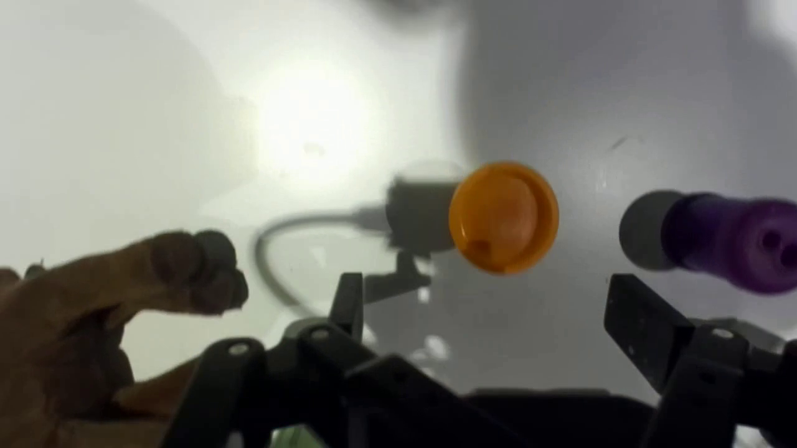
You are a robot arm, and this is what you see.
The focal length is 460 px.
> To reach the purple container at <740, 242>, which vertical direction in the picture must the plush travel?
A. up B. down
A
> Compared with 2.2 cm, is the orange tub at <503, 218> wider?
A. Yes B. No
A
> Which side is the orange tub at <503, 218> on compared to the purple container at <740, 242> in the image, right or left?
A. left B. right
A
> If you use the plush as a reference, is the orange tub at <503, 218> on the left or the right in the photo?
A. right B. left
A
